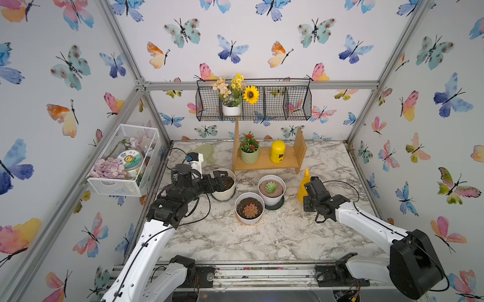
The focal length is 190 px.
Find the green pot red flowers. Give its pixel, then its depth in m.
(249, 146), 0.938 m
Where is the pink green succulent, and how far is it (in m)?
(250, 211), 0.824 m
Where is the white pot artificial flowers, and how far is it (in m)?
(233, 94), 0.885 m
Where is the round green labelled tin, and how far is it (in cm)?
(130, 159), 66.7 cm
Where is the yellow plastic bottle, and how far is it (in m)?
(278, 147), 0.959 m
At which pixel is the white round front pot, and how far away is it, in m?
(249, 206), 0.834 m
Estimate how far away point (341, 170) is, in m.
1.09
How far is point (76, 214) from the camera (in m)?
0.62
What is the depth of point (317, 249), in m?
0.82
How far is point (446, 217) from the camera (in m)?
0.64
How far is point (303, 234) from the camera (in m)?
0.86
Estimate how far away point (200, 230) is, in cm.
88.2
